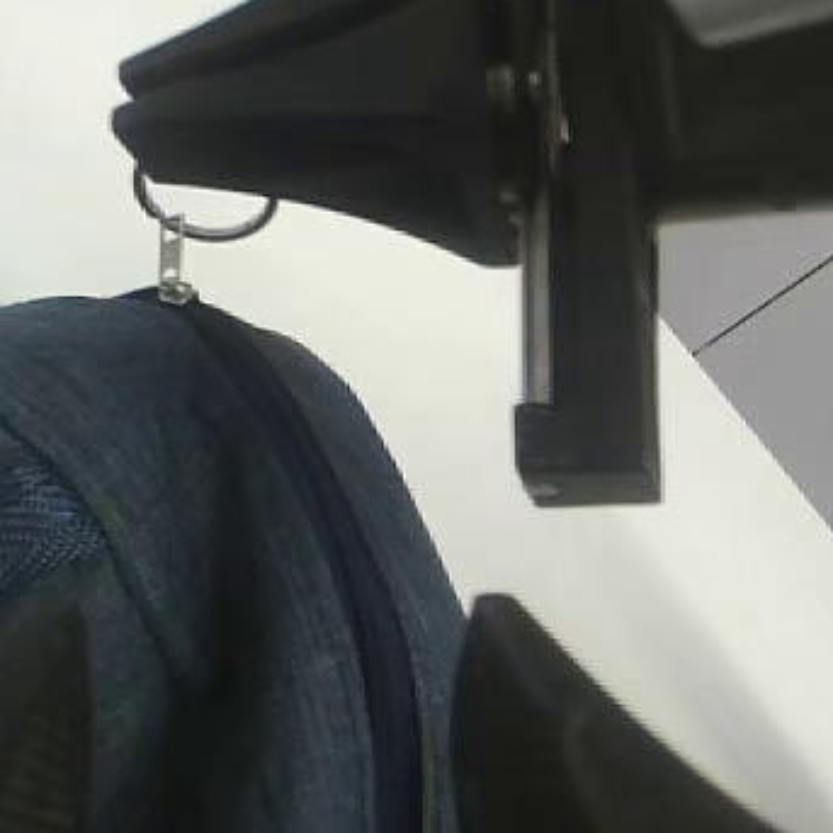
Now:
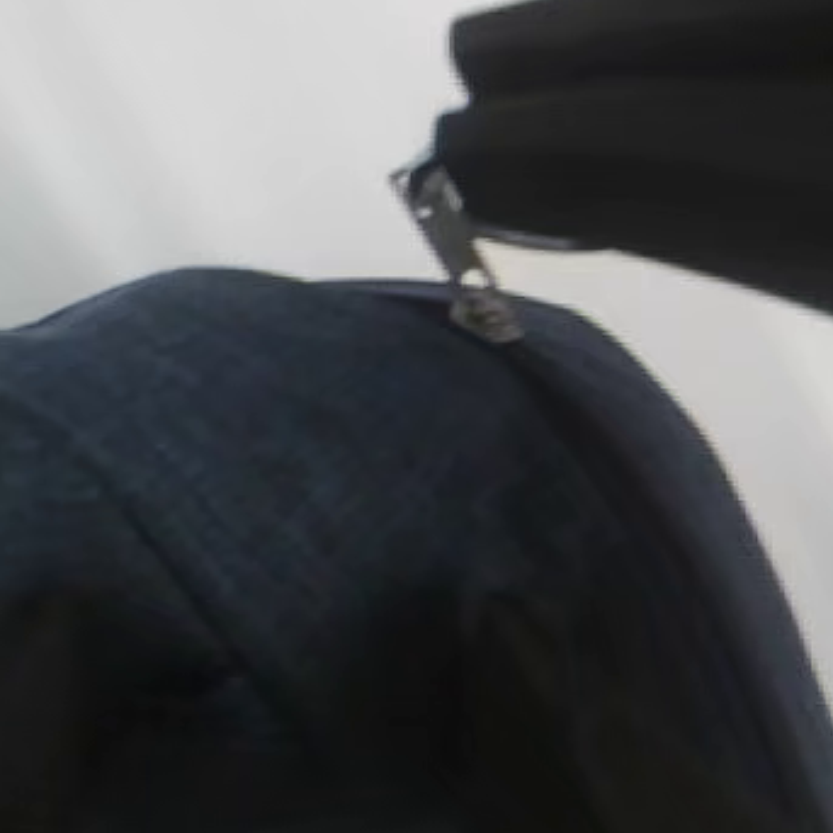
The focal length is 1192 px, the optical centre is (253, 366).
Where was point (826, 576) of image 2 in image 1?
[661, 660]
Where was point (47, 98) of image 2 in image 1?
out of view
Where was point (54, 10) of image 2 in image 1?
out of view
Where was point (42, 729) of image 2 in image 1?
on the gripper
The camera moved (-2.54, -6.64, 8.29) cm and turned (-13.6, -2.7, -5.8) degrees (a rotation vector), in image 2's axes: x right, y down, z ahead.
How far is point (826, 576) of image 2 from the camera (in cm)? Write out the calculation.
Match in image 1: (661, 660)
Lens distortion: small
Without the rotation = (661, 660) rotated by (13.6, 2.7, 5.8) degrees = (693, 416)
Parallax in y = 416 − 576 = -160 px
Pixels from centre = 416 − 366 = 50 px
Depth = (focal length × move down − pixels from centre × move ahead) ÷ parallax = (1192 × (-6.64) − 50 × 8.29) ÷ (-160) = (-7914.88 − 414.5) ÷ (-160) = -8329.38 ÷ (-160) = 52.1 cm
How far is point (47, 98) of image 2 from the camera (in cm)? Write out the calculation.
Match in image 1: out of view, so can't triangulate
Estimated depth ≈ 35.2 cm
